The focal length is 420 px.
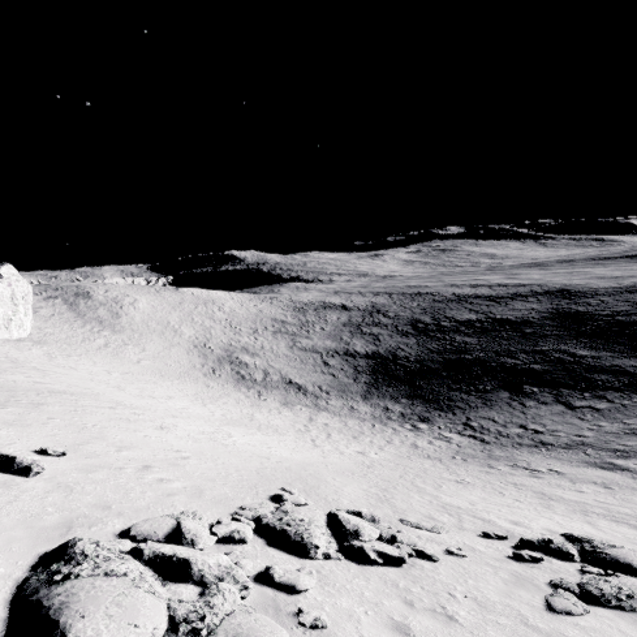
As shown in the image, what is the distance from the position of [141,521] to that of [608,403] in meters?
39.8

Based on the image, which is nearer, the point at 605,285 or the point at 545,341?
the point at 545,341

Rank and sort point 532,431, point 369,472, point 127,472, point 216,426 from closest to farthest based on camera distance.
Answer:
point 127,472
point 369,472
point 216,426
point 532,431

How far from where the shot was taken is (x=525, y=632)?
729cm

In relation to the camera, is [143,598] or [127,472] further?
[127,472]

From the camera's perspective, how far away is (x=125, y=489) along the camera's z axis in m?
10.5

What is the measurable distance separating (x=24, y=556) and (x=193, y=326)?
60813 millimetres

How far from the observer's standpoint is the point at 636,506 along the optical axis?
18.2m

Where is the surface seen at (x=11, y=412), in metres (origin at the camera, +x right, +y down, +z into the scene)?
(-10.65, 3.25, 14.32)

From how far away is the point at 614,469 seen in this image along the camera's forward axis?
24069 millimetres

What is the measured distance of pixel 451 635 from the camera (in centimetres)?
690

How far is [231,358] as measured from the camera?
56.4 meters

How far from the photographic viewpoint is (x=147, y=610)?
5446 mm

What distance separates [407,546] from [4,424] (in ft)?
40.6

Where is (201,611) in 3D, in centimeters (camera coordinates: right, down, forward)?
(-159, 394, 578)

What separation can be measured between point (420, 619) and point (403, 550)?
2517mm

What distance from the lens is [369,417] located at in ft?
141

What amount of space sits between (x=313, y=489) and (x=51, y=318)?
50.6m

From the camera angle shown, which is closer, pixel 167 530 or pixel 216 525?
pixel 167 530

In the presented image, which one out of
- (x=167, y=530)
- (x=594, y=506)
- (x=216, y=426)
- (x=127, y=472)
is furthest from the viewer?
(x=216, y=426)

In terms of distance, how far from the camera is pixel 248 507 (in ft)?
37.0

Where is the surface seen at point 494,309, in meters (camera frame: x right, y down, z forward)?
(31.66, -1.64, 76.32)

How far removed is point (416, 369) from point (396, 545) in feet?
151
